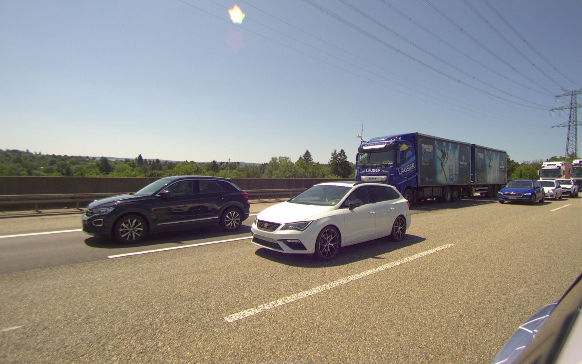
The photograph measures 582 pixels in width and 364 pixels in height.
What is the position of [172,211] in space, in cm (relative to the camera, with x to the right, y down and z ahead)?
(-281, 79, 738)

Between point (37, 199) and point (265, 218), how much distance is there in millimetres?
10995

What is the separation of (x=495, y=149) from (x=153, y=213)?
26.6 metres

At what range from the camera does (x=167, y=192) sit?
847 cm

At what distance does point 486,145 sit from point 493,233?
59.2ft

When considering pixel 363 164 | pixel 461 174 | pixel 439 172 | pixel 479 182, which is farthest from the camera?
pixel 479 182

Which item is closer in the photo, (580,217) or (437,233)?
(437,233)

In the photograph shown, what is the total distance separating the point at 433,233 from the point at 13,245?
10098mm

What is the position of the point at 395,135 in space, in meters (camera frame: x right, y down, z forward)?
(5.70, -2.18, 15.82)

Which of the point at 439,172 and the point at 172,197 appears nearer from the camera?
the point at 172,197

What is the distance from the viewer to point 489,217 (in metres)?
11.7

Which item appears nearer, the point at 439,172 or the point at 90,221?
the point at 90,221

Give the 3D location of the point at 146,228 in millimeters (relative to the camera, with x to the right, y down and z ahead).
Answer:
(-3325, 1144, 7117)

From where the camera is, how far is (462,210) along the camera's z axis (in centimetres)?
1409

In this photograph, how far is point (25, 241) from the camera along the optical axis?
7036 mm

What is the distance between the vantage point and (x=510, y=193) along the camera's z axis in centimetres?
1838

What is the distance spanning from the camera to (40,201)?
11.7 meters

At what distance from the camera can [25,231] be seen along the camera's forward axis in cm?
823

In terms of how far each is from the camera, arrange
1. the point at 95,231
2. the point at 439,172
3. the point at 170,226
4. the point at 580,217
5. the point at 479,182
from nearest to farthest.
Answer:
1. the point at 95,231
2. the point at 170,226
3. the point at 580,217
4. the point at 439,172
5. the point at 479,182

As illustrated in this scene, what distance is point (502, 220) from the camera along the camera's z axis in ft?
35.2

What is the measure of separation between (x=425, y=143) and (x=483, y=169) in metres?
9.04

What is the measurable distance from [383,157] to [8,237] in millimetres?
16551

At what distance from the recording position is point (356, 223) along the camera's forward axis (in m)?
6.05
